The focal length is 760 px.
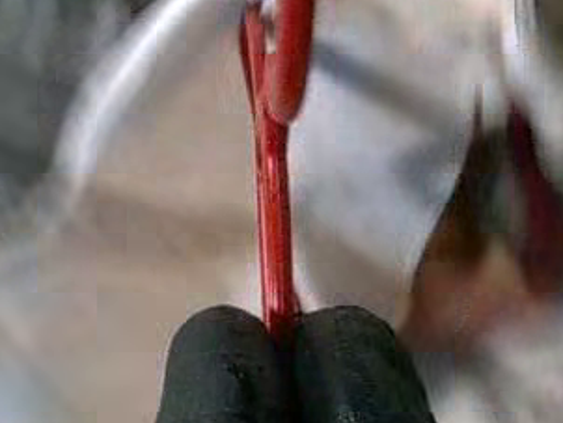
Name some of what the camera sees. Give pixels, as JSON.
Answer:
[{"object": "red hanger", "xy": [276, 170]}]

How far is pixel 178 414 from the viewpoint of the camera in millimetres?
69

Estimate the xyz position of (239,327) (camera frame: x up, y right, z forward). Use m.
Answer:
(-0.013, -0.005, 0.084)

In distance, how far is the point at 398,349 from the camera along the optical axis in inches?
3.29

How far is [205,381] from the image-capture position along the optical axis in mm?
72

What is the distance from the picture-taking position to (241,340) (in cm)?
8.1

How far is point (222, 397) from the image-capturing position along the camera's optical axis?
0.227 ft

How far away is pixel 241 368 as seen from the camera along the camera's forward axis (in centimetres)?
7.5

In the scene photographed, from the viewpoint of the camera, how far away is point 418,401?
0.07 metres

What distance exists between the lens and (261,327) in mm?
88
